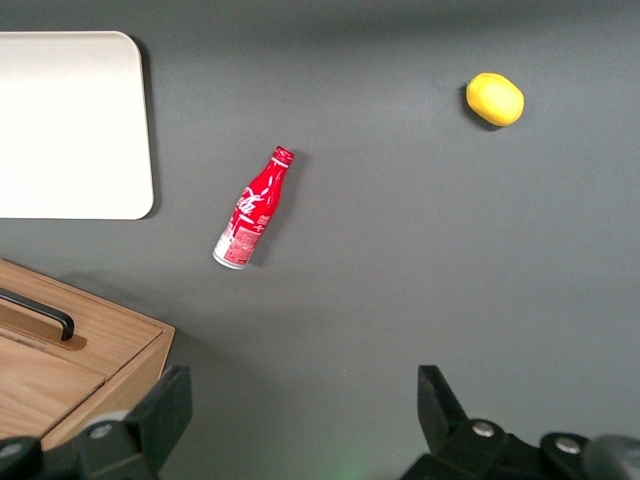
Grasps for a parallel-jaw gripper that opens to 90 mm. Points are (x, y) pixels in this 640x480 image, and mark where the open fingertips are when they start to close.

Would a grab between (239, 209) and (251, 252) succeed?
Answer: No

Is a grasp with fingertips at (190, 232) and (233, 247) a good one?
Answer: No

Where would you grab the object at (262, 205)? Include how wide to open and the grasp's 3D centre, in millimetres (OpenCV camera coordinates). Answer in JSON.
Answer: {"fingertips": [[236, 195], [278, 219]], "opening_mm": 71, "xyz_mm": [-98, -48, 566]}

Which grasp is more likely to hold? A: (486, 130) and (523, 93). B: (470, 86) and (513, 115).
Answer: A

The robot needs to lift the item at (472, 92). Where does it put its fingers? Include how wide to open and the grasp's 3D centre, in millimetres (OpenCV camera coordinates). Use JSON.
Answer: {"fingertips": [[474, 122], [510, 78]], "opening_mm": 72, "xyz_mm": [228, -190, 520]}

